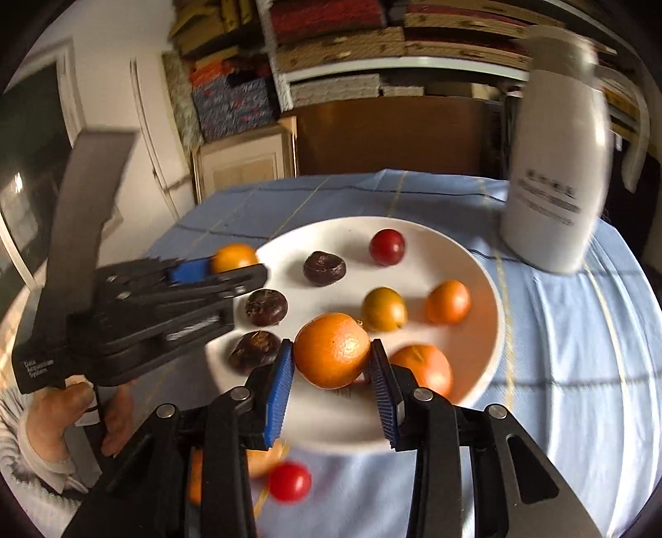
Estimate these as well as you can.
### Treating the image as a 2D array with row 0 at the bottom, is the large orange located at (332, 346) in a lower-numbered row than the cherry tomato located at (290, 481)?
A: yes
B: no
B

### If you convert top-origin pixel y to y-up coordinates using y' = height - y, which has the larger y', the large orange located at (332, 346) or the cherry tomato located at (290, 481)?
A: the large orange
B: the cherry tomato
A

